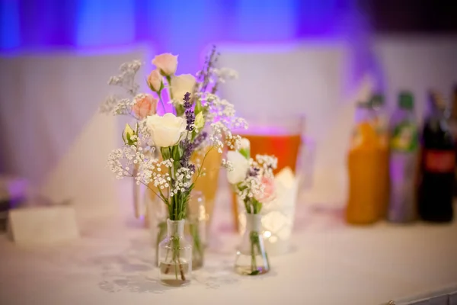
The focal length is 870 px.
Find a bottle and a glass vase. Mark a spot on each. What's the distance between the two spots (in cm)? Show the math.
Bottle: pixel (403, 162), depth ≈ 144.5 cm
Glass vase: pixel (196, 228), depth ≈ 123.2 cm
Offset across the image ≈ 34.6 cm
Depth offset = 144.5 - 123.2 = 21.3 cm
Total distance = sqrt(offset across the image^2 + depth offset^2) = sqrt(34.6^2 + 21.3^2) = 40.6 cm
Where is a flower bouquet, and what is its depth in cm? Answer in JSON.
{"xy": [171, 144], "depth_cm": 108.6}
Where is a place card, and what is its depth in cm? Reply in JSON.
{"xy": [43, 225], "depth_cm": 132.4}
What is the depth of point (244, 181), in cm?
116.5
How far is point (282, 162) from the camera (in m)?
1.362
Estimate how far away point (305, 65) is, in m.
1.663
